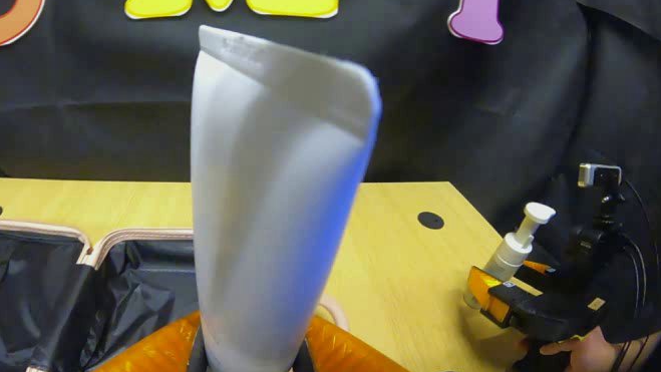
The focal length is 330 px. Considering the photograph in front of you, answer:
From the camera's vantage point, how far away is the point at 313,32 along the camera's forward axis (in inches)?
17.68

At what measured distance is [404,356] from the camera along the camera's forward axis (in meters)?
0.320

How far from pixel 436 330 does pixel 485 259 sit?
0.650 ft

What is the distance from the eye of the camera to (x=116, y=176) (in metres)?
0.505

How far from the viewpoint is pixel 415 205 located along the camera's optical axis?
611mm

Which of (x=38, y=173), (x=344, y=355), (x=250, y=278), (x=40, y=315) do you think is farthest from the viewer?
(x=38, y=173)

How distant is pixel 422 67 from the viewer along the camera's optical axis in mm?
534

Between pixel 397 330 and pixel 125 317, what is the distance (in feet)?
1.037

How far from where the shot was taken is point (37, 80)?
34.8 centimetres

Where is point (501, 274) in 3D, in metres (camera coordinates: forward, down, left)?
(0.359, 0.127, -0.229)

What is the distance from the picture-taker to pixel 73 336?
0.620 feet

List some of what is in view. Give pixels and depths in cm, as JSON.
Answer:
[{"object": "wooden worktop", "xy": [395, 264], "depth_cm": 45.8}, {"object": "white squeeze tube", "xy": [271, 214], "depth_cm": 6.2}, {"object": "pump bottle", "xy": [512, 249], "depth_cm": 34.2}]

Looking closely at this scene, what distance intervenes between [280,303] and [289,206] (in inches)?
1.32

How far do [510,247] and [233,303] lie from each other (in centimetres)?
37.1

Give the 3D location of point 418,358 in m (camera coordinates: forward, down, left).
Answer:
(0.319, 0.228, -0.118)

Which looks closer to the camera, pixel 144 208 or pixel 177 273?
pixel 177 273

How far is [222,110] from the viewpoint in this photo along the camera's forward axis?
0.060 meters

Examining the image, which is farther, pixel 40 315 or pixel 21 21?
pixel 21 21
